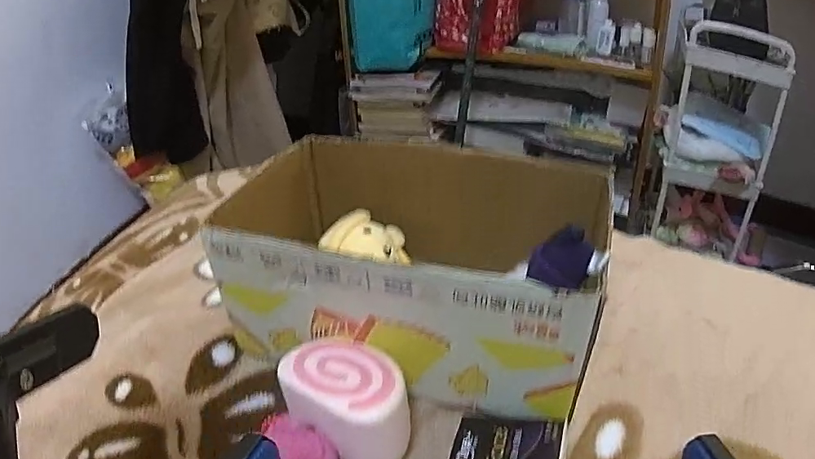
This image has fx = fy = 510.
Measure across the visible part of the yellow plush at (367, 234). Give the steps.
Actual span ~ 5.9 cm
Endpoints: (330, 227), (404, 241)
Span in pixels = sqrt((404 - 330)**2 + (241 - 227)**2) = 75 px
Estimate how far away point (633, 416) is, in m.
0.321
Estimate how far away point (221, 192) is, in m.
0.562
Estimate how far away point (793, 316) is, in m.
0.400
